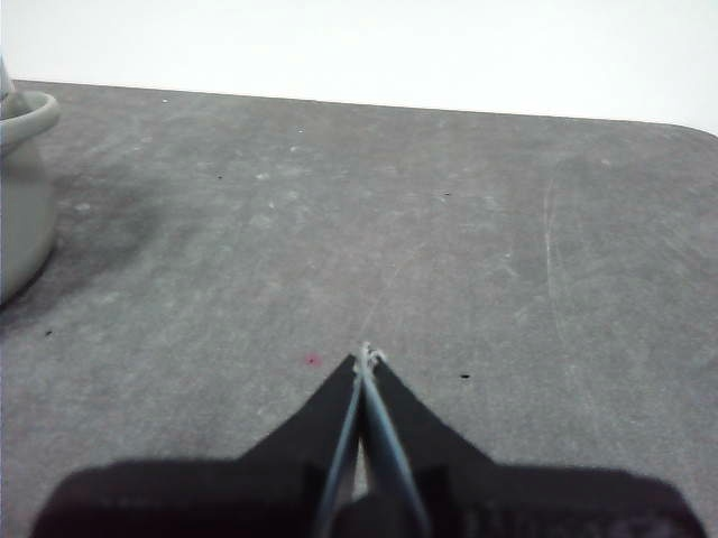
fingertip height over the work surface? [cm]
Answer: 11.7 cm.
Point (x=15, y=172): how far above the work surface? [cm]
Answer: 8.7 cm.
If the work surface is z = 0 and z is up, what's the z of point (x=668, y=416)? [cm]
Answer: 0.0 cm.
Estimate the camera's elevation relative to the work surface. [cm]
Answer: 21.3 cm.
